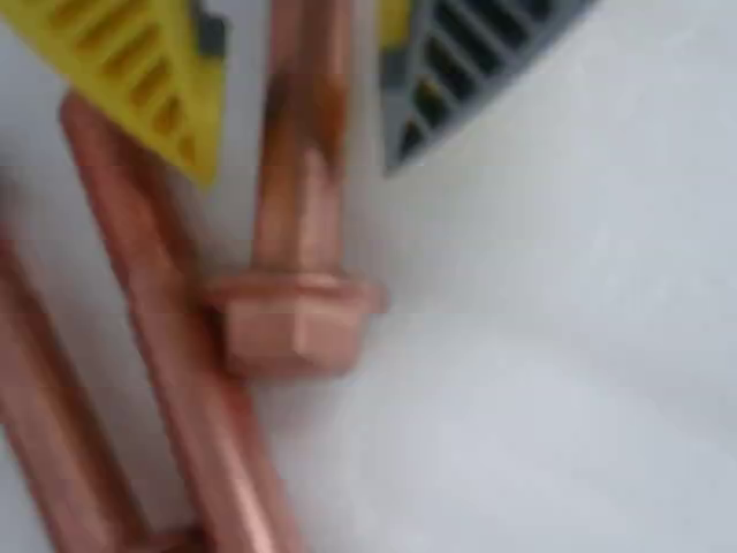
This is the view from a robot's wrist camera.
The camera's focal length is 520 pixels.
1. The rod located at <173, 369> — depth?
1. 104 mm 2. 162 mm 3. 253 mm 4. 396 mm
1. 104 mm
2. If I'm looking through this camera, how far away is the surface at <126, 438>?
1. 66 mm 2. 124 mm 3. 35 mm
2. 124 mm
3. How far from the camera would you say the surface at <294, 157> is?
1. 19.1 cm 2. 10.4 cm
2. 10.4 cm
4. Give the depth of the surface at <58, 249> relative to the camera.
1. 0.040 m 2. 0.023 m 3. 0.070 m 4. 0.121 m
4. 0.121 m
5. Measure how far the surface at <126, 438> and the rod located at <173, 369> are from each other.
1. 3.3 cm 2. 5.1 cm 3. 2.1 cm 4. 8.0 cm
1. 3.3 cm
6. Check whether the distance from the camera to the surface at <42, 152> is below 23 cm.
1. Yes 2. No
1. Yes
